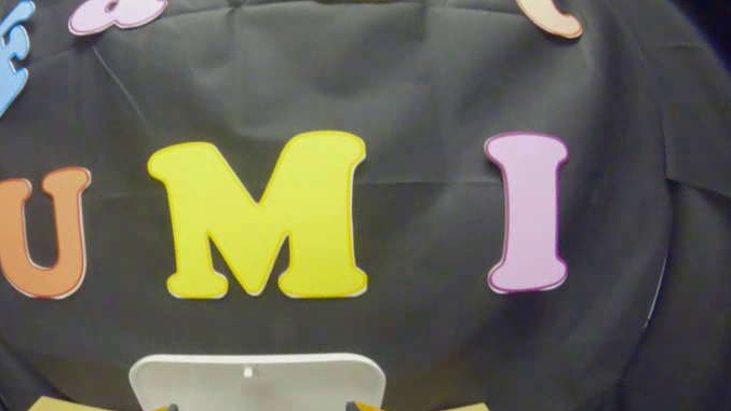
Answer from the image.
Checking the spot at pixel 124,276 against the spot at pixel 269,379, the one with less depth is the spot at pixel 269,379.
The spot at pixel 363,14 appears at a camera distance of 52.1 centimeters.
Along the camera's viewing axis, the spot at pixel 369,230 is 54.8 centimeters out.
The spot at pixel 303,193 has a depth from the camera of 53.2 centimeters.
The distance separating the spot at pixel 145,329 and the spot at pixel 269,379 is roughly 46.9 centimeters.
